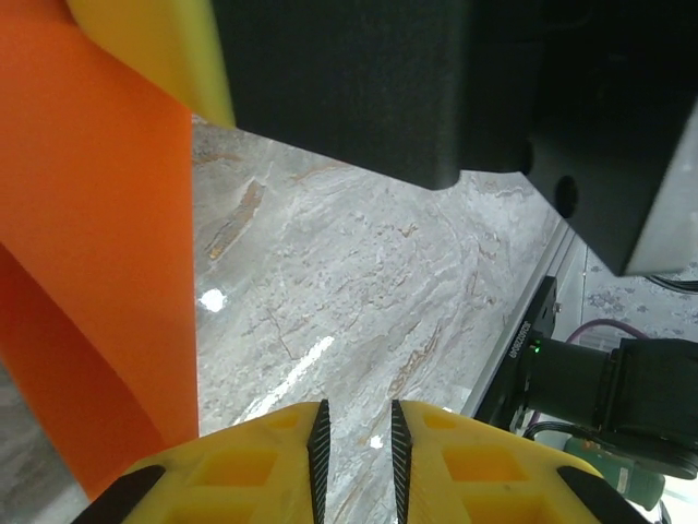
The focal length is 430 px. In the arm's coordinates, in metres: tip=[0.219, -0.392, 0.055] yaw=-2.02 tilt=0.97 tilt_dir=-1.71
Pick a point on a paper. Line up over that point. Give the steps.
Paper: pixel (99, 273)
Going straight down, the gripper lands at: (236, 374)
Offset right in the picture ≈ -0.033 m
Offset up in the picture ≈ 0.034 m
Picture right, in the arm's axes = (cos(yaw), sin(yaw)) = (cos(-2.02), sin(-2.02)) = (-0.434, -0.901)
Picture up, in the arm's axes = (-sin(yaw), cos(yaw)) = (0.901, -0.434)
Move = offset right × picture right + offset up × picture up = -0.033 × (-0.434, -0.901) + 0.034 × (0.901, -0.434) = (0.045, 0.015) m
New position = tip + move = (0.219, -0.392) + (0.045, 0.015) = (0.264, -0.377) m
Length of the move = √(0.045² + 0.015²) = 0.047 m
Lined up before the move (within 0.02 m)? 0.047 ≥ 0.02, so no
